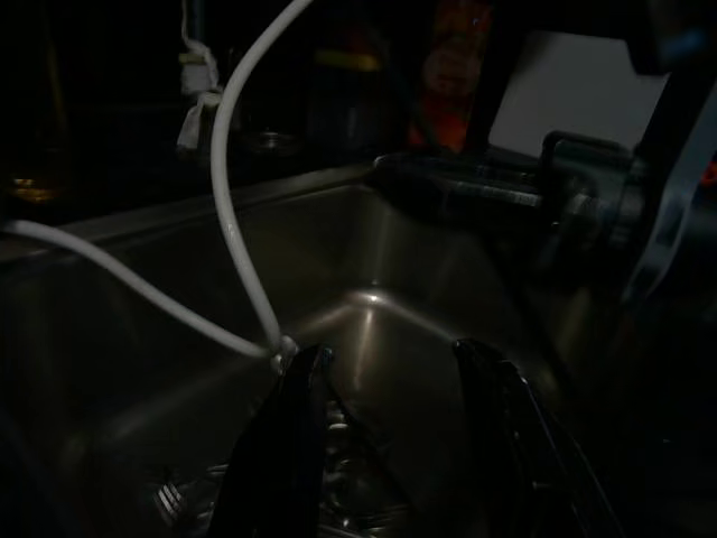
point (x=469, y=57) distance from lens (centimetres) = 63
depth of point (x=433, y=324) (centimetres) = 64
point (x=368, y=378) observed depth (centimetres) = 57
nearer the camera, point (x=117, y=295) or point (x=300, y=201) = point (x=117, y=295)
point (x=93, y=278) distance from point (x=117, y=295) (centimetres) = 3
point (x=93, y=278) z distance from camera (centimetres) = 37
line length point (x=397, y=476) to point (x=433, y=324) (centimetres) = 23
